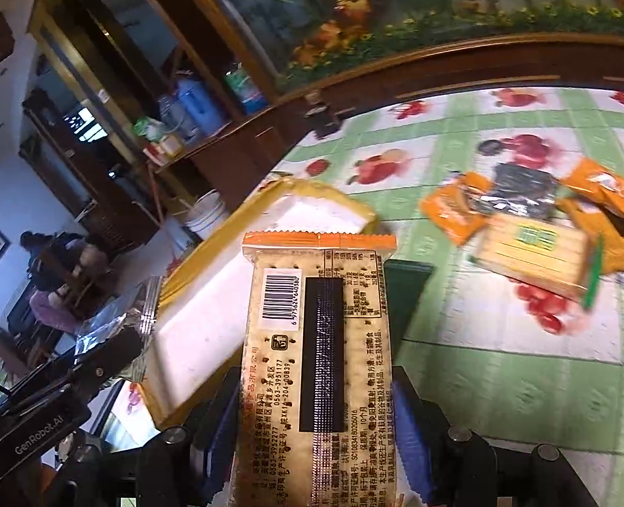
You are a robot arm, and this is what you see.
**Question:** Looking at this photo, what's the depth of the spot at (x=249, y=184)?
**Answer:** 66.6 in

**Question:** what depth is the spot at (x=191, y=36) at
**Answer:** 49.9 in

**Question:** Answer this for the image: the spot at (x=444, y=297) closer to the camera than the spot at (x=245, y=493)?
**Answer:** no

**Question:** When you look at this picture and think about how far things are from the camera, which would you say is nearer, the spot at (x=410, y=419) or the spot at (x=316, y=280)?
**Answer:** the spot at (x=410, y=419)

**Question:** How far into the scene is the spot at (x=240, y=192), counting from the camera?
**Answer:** 69.7 in

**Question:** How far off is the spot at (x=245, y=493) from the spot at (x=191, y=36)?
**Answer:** 70.5 in

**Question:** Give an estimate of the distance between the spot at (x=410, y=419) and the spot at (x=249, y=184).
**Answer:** 67.3 in

